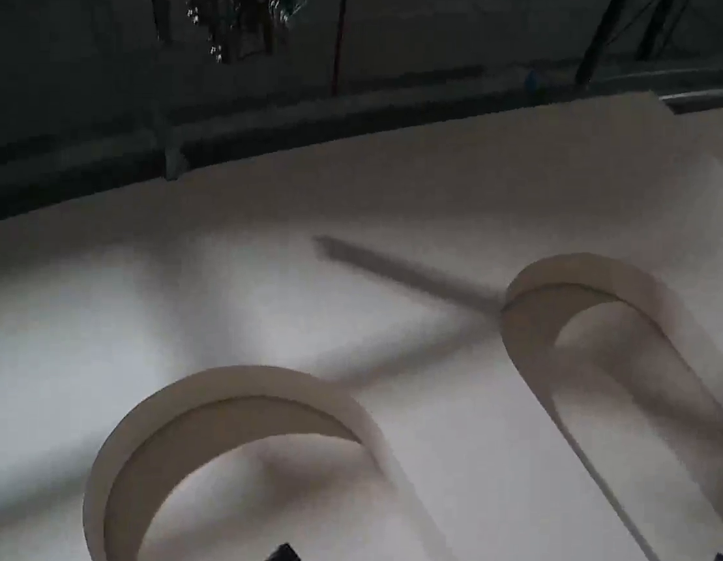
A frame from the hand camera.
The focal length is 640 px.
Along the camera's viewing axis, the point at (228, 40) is 1.14 m out.
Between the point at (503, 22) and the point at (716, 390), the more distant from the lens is the point at (503, 22).
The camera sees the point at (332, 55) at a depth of 3.64 m.
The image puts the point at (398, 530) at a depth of 1.78 m.
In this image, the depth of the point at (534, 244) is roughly 2.34 m.
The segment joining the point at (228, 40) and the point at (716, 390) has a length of 1.99 m.
